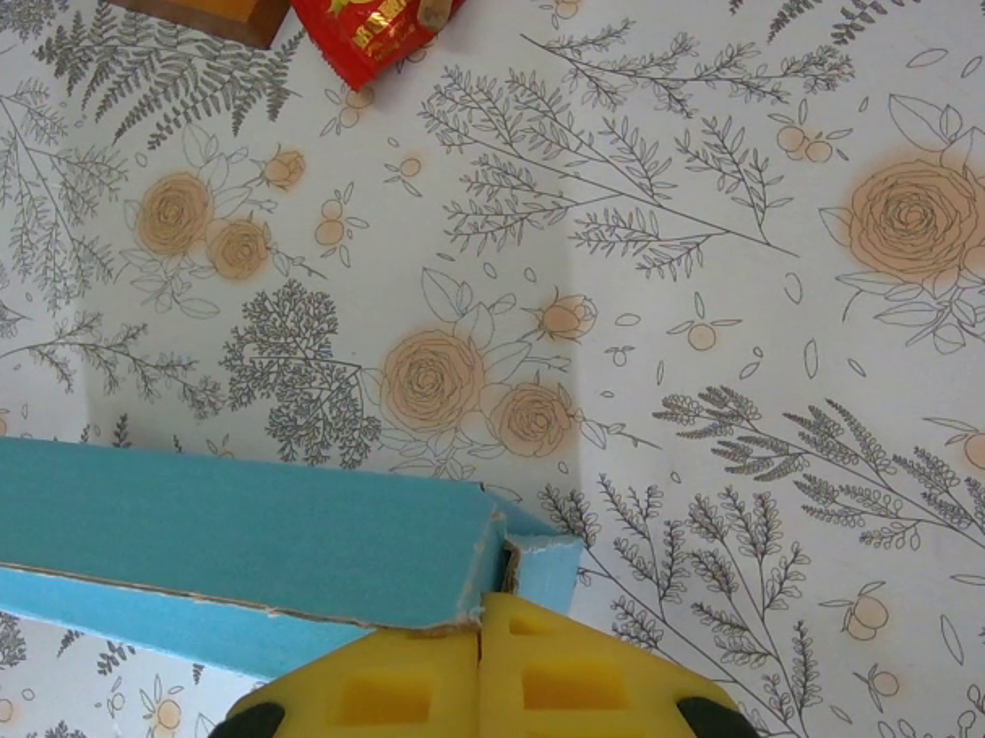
The up/down offset of the red packet from the tool axis, in the gripper frame, is 9.3 cm up.
Aiming the tool tip at the paper box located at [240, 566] without moving forward requires 3.5 cm to the left and 0.9 cm up.
The TCP must translate sideways to align with the red packet, by 4.2 cm to the left.
Only counting the approach direction, the red packet is forward of the fingertip plane by 21.6 cm.
